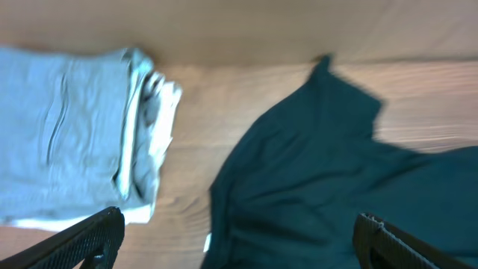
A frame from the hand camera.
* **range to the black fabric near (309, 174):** 15.9in
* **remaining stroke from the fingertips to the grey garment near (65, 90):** 10.0in
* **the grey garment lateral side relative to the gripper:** left
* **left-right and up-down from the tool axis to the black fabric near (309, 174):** right 4.6in, down 6.5in
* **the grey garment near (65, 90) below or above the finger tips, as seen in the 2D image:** above
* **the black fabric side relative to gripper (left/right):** right
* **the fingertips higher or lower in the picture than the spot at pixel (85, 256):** higher
